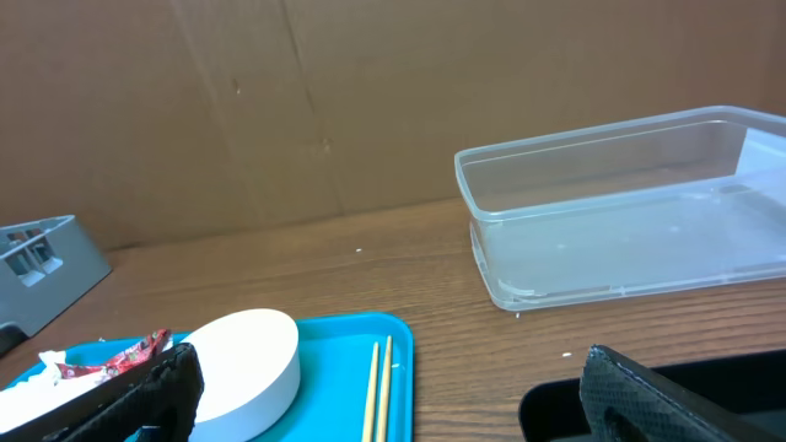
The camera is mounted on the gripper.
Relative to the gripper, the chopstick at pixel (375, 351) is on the left.
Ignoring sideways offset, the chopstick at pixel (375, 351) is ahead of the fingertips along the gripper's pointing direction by 20.2 cm.
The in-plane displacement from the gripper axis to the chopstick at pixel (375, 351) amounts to 1.4 cm to the left and 18.4 cm down.
